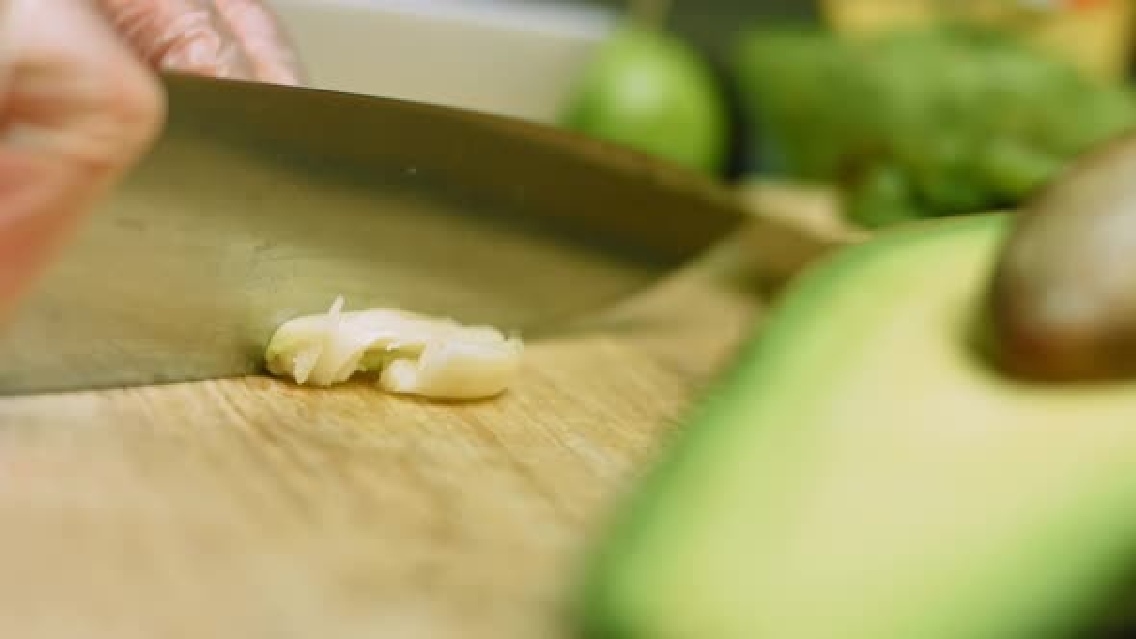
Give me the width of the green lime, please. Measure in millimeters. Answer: ~43 millimeters
